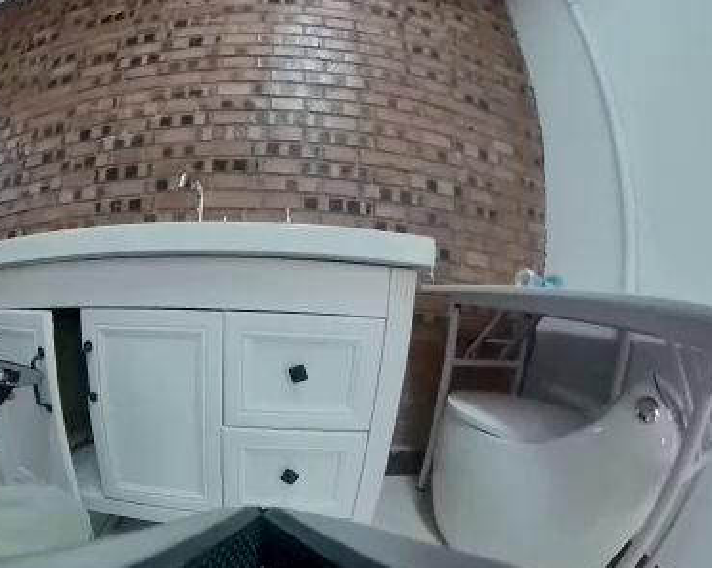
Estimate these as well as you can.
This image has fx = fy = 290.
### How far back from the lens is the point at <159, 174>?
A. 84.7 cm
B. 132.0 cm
A

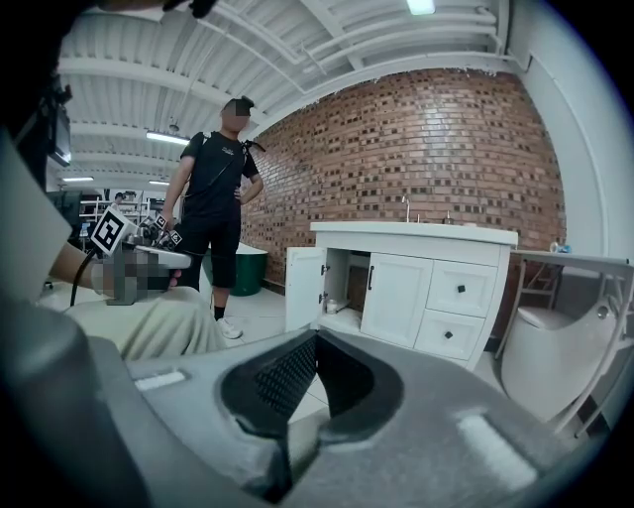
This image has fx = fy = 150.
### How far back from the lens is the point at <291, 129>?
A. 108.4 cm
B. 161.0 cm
B

